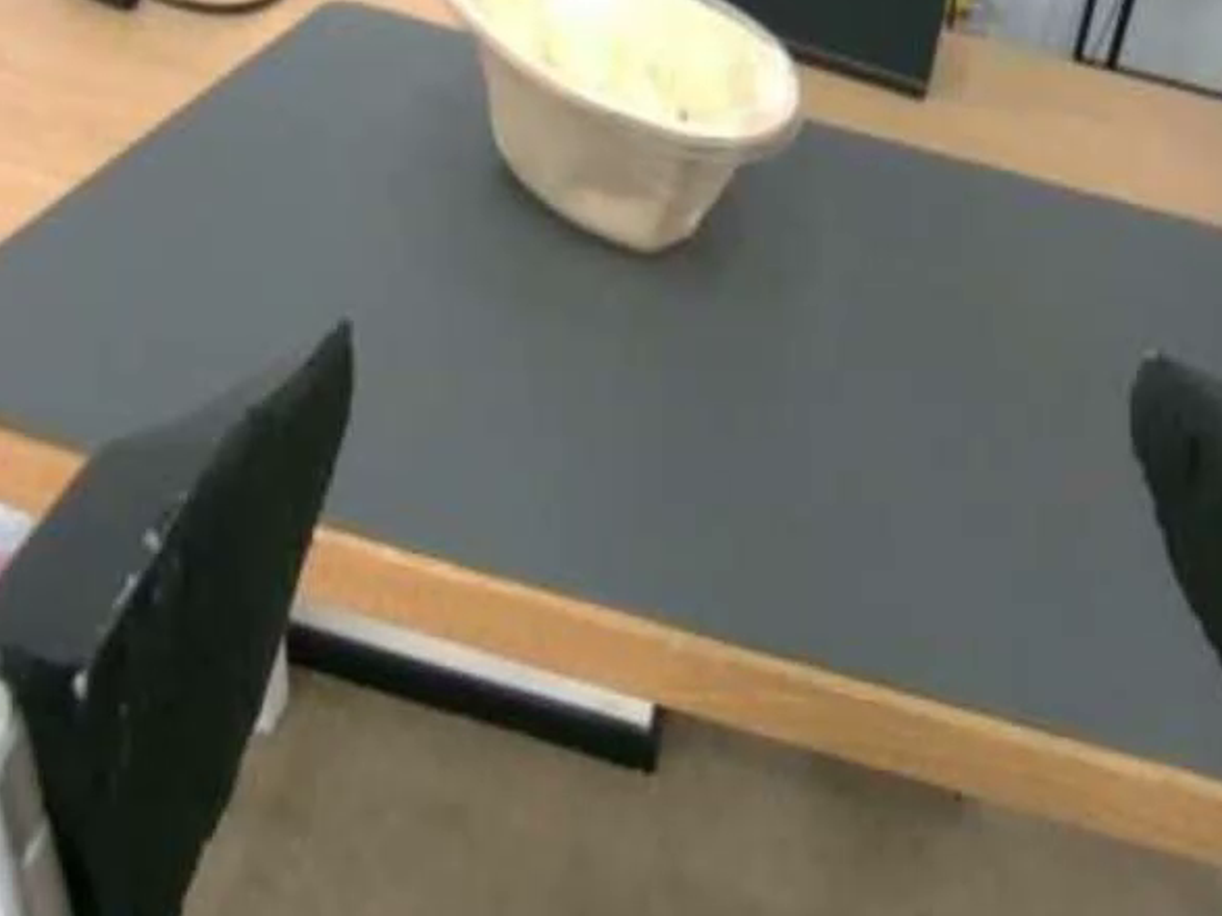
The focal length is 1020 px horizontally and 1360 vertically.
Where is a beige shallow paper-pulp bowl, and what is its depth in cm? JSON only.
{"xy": [581, 113], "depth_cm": 43.8}
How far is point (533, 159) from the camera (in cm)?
47.8
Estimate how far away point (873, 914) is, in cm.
117.0
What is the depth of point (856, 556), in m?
0.362
